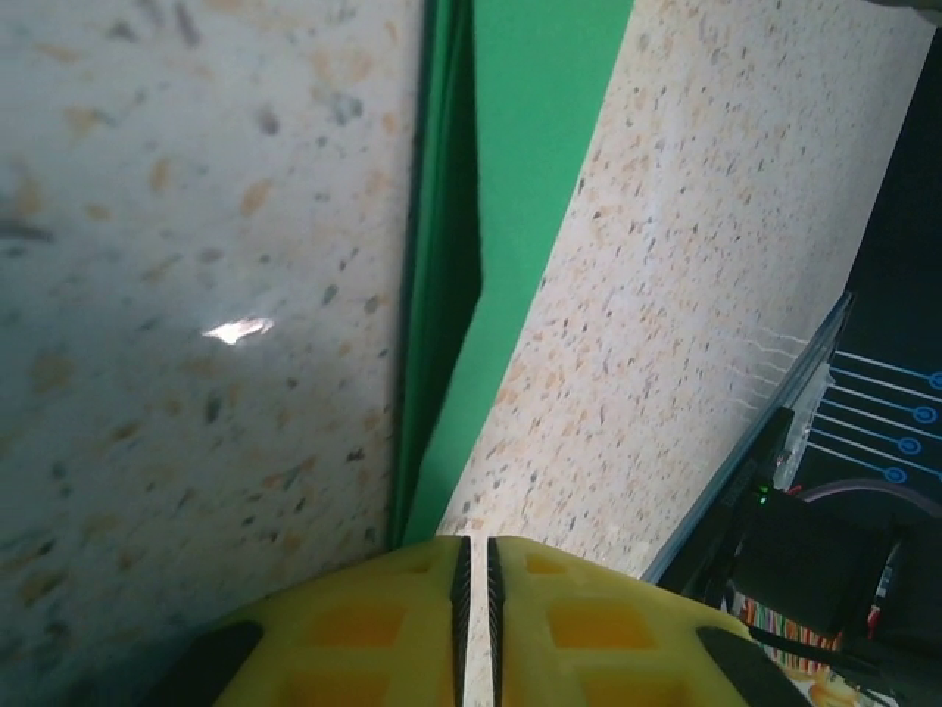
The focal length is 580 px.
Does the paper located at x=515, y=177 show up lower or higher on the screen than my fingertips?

higher

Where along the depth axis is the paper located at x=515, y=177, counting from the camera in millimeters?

77

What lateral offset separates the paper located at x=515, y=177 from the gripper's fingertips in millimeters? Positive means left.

-5

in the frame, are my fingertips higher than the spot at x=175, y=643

yes

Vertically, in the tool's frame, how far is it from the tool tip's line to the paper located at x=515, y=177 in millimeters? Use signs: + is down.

-59

